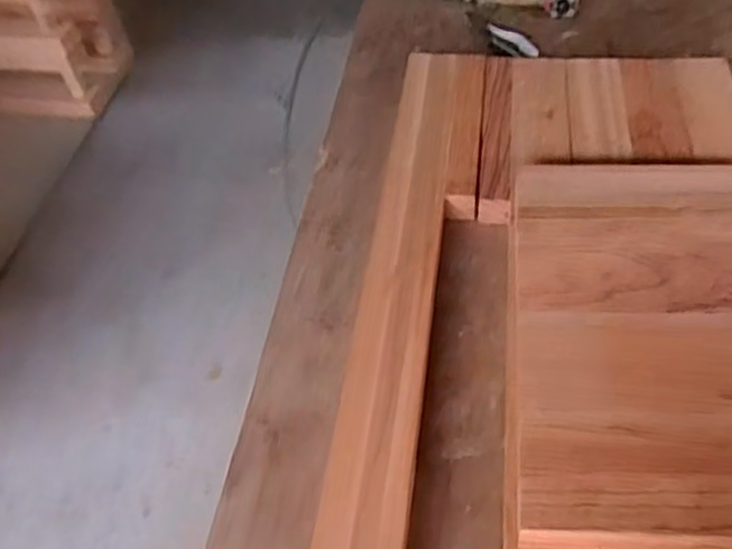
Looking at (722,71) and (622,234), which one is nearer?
(622,234)

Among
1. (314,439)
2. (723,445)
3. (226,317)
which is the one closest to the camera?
(723,445)

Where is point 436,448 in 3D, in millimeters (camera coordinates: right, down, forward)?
(82, 203, 807)

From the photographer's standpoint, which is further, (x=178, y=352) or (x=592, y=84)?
(x=178, y=352)

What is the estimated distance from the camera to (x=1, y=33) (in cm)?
185.8

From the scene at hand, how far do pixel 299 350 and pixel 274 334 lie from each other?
0.135ft

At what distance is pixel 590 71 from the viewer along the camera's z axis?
3.941ft

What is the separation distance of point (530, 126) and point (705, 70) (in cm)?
31.4

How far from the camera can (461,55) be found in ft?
4.201

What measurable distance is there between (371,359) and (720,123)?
652 mm

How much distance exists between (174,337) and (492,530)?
59.70 inches

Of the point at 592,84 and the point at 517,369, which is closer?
the point at 517,369

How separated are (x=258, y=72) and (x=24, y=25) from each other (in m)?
0.724

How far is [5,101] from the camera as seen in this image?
1.932 meters

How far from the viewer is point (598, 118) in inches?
44.02

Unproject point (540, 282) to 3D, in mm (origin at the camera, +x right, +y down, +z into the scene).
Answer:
(208, 11, 835)

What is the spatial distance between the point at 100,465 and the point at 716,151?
148.3 cm

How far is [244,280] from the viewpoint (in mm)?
2169

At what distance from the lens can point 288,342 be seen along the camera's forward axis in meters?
0.925

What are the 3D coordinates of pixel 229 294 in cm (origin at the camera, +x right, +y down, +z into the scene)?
(-39.2, 6.6, 215.5)

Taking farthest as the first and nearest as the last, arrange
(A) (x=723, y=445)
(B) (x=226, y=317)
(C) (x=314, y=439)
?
1. (B) (x=226, y=317)
2. (C) (x=314, y=439)
3. (A) (x=723, y=445)

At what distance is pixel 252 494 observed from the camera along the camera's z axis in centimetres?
78.6

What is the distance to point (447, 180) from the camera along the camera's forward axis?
1060 millimetres
